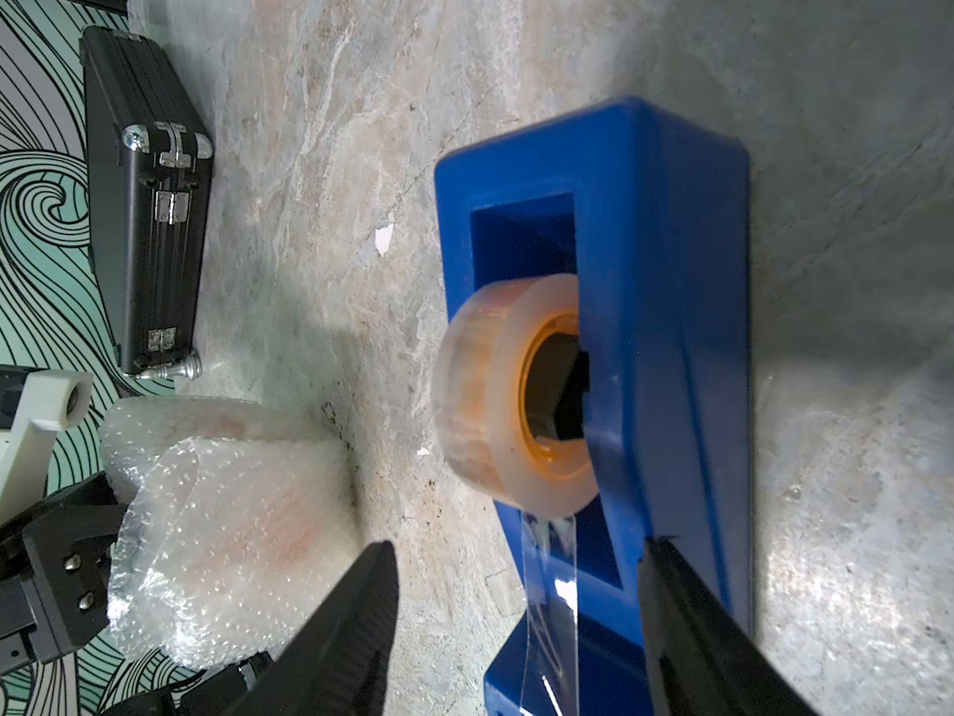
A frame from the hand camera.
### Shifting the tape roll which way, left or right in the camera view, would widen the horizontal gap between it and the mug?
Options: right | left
right

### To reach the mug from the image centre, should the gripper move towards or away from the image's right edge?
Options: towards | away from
away from

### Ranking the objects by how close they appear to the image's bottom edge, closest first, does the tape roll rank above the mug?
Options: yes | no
no

